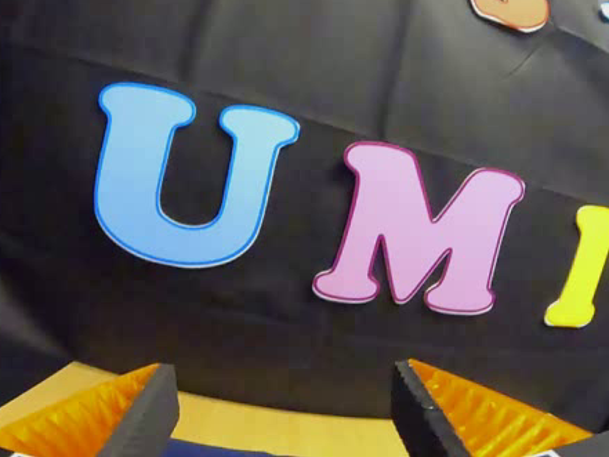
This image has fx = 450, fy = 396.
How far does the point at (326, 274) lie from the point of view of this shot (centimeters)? 73.3 centimeters
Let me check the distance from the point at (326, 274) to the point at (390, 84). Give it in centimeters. 37.8 centimeters
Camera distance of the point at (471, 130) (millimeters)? 736 millimeters
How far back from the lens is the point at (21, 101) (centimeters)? 60.7 centimeters
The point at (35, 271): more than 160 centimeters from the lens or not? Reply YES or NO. NO
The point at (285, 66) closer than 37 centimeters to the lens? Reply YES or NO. NO
